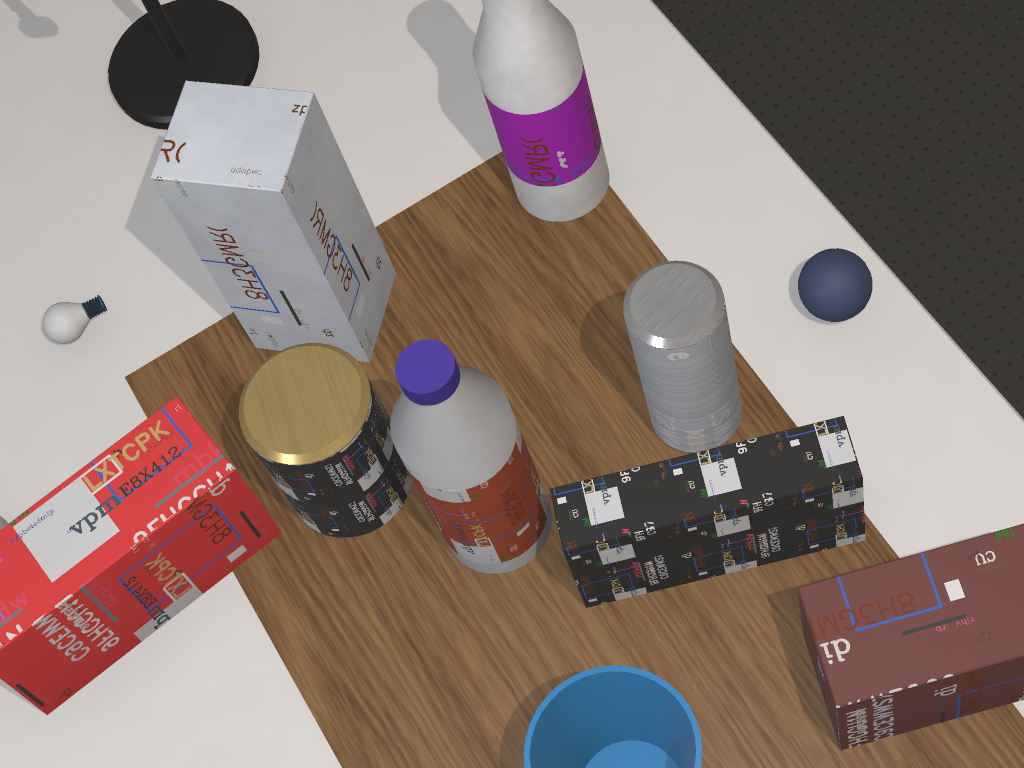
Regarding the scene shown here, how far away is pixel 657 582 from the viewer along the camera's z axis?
3.455ft

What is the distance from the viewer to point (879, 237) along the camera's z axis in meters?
1.887

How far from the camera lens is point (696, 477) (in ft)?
3.273

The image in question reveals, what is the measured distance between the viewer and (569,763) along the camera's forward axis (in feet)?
3.291

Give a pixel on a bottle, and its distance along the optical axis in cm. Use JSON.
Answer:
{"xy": [468, 460], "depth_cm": 96.4}

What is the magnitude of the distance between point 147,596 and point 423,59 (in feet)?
1.352

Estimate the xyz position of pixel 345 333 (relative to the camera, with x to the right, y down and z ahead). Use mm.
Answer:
(-99, -30, 1135)

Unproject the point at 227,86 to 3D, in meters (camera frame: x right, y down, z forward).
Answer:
(-0.154, -0.161, 1.035)

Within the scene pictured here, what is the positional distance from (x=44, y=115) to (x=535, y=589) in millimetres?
500

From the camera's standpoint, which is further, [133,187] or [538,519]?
[133,187]

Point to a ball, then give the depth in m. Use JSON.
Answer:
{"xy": [835, 285], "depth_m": 1.088}

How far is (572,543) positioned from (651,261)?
237 millimetres

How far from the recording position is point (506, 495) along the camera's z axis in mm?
1010

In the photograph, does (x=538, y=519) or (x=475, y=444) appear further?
(x=538, y=519)

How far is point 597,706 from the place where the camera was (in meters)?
0.991

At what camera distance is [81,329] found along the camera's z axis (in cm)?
120.0

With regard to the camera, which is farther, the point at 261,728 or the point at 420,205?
the point at 420,205

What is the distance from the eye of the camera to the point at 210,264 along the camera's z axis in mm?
1094

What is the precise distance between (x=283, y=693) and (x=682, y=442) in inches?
10.49
